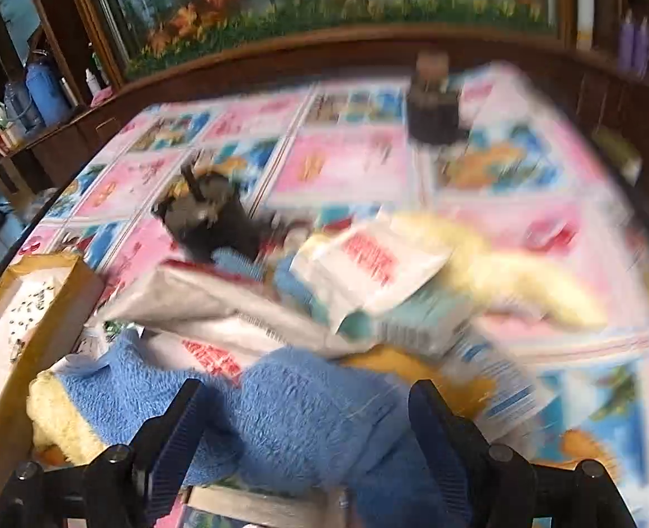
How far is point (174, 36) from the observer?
3.406ft

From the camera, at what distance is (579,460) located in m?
0.121

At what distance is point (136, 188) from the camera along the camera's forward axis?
1.276 ft

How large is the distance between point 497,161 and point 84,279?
39.3 cm

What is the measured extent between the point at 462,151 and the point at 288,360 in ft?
0.967

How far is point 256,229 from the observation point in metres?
0.281

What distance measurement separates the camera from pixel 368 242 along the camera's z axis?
0.190 metres

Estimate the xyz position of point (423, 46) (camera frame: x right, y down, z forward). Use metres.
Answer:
(0.335, -0.731, 0.956)

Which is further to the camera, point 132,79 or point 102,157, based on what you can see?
point 132,79

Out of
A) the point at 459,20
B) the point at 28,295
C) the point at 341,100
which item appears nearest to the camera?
the point at 28,295

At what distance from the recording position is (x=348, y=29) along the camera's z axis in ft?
3.266

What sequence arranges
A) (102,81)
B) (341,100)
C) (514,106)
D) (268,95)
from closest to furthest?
1. (514,106)
2. (341,100)
3. (268,95)
4. (102,81)

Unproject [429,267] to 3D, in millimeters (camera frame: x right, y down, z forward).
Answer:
(51, 1, 164)

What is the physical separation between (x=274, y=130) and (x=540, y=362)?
0.386 m

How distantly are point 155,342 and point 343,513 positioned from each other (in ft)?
0.400

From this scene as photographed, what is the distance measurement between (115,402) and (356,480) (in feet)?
0.377

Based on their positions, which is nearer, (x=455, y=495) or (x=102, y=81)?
(x=455, y=495)

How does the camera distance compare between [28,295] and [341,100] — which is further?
[341,100]

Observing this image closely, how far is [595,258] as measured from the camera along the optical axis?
193 mm

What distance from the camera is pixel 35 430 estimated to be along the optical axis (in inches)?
6.28

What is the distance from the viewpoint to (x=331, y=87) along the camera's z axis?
50.2 cm

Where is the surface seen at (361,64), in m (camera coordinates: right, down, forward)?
(0.134, -0.690, 1.041)

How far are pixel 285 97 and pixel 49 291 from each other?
0.431 metres
